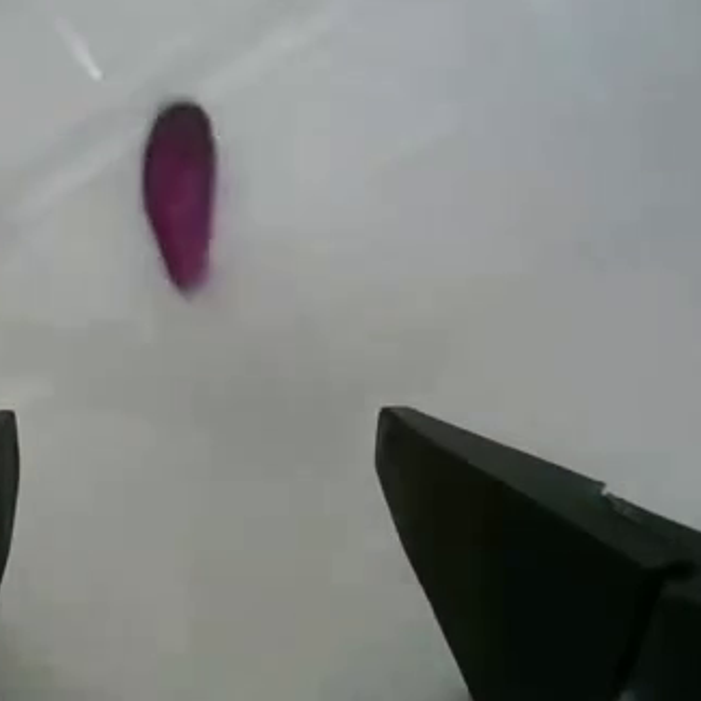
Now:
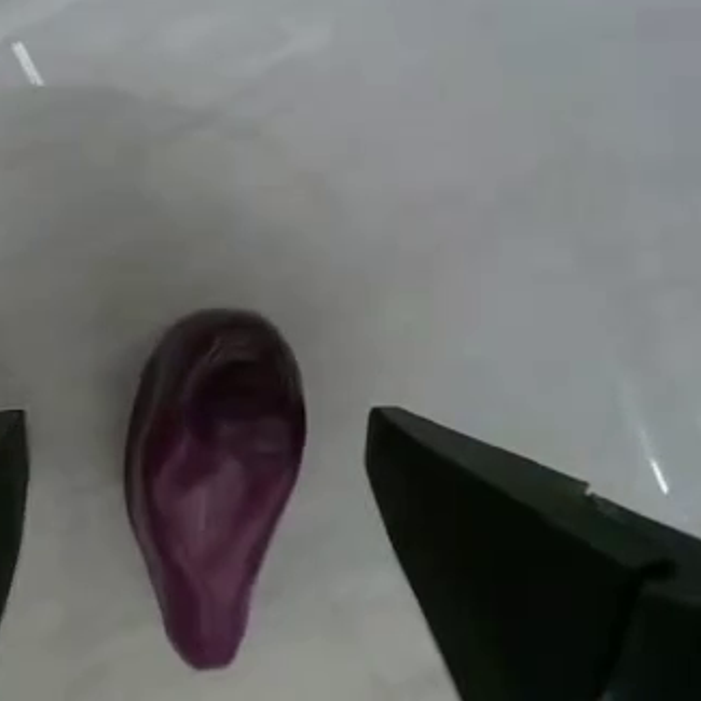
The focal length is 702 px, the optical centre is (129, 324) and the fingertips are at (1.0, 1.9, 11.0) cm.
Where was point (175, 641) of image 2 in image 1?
[174, 280]
